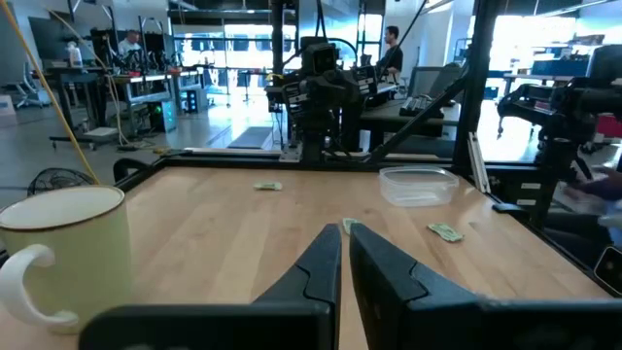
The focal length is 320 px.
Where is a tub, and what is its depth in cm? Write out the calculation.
Location: (418, 185)
Opposite edges: (380, 186), (457, 186)
Apparent size = 457 - 380 = 77 px
Physical size ~ 15.9 cm
Distance = focal length * physical size / apparent size = 320 * 15.9 / 77 = 66.1 cm
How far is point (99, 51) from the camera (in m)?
4.308
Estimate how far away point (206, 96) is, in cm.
555.0
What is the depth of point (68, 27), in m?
4.044
